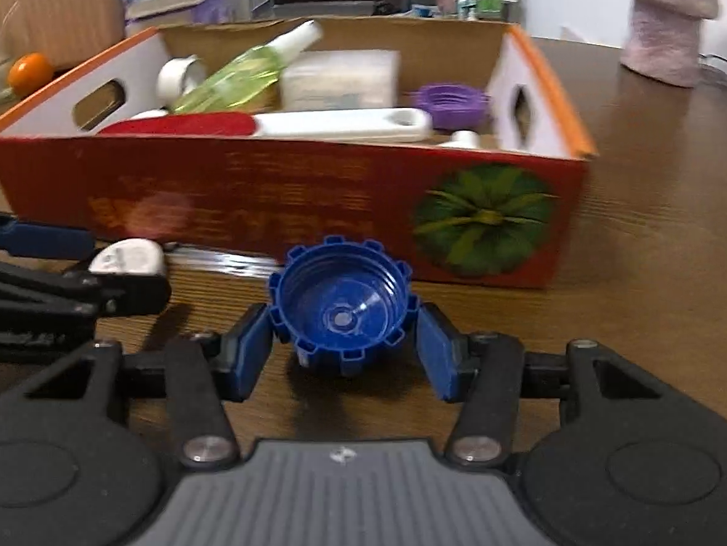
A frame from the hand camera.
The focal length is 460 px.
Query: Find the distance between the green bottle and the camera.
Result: 12.7 inches
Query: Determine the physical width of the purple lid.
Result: 2.0 inches
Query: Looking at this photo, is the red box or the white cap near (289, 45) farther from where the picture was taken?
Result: the white cap
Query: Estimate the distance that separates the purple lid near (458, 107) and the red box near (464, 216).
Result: 6.1 inches
